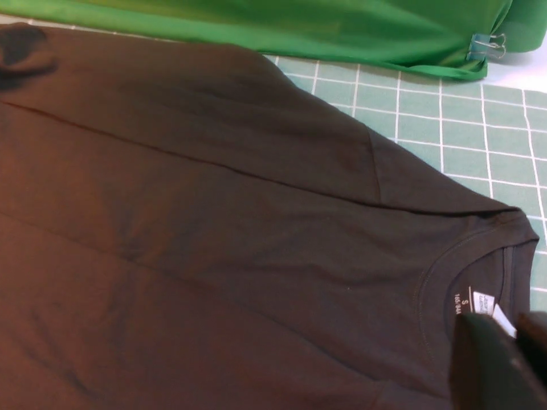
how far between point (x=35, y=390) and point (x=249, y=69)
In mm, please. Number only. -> 374
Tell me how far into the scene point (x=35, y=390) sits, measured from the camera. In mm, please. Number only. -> 388
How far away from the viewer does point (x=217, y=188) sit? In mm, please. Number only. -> 496
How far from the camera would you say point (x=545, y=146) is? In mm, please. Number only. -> 539
